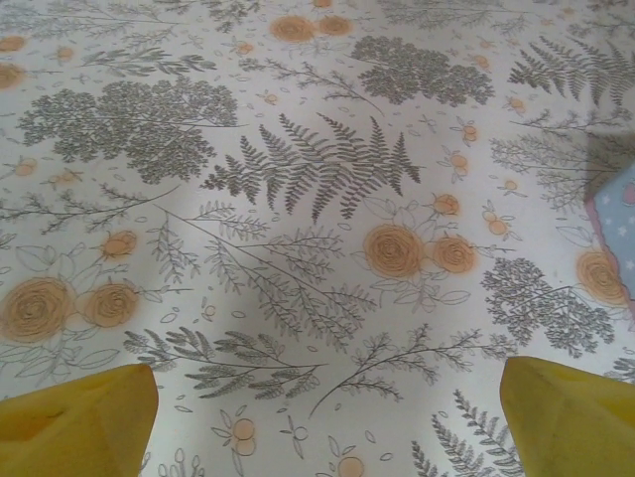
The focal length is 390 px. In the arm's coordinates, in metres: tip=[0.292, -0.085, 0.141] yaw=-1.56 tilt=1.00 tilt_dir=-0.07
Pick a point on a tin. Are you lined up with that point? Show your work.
Tin: pixel (617, 224)
Going straight down, the gripper lands at: (300, 428)
Gap right in the picture ~ 0.218 m
Gap up in the picture ~ 0.126 m
Picture right, in the arm's axes = (cos(yaw), sin(yaw)) = (cos(-1.56), sin(-1.56)) = (0.011, -1.000)
Picture up, in the arm's axes = (-sin(yaw), cos(yaw)) = (1.000, 0.011)
Move = gap right * picture right + gap up * picture up = 0.218 * (0.011, -1.000) + 0.126 * (1.000, 0.011) = (0.128, -0.217) m
New position = tip + move = (0.292, -0.085) + (0.128, -0.217) = (0.420, -0.302) m
Distance to move = sqrt(0.128**2 + (-0.217)**2) = 0.252 m
Lined up (within 0.02 m)? 0.252 >= 0.02, so no
